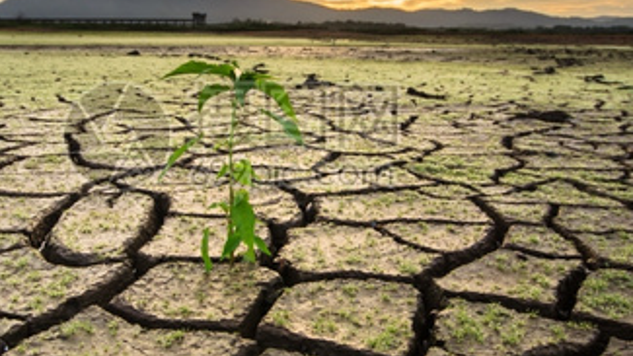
In this image, the depth of the green leaf seen at <205, 69> is roughly 0.90 metres.
Tip to tip, the green leaf seen at <205, 69> measures about 0.09 metres.
